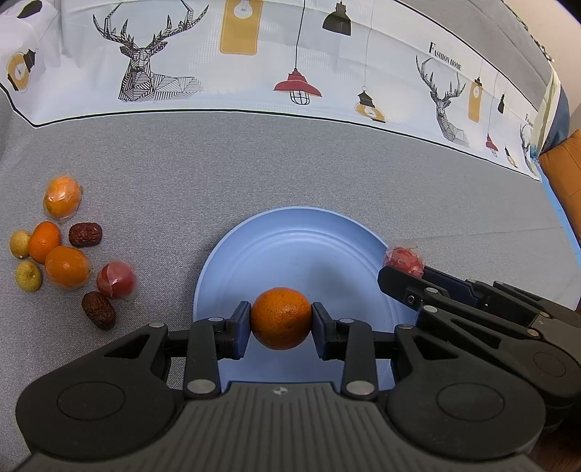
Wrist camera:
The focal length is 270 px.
distance from camera to the spot at pixel [416, 330]: 9 cm
range to the spot at pixel [283, 308]: 13 cm
farther from lens, the spot at pixel [237, 130] or the spot at pixel [326, 371]: the spot at pixel [237, 130]
the spot at pixel [399, 335] camera depth: 9 cm
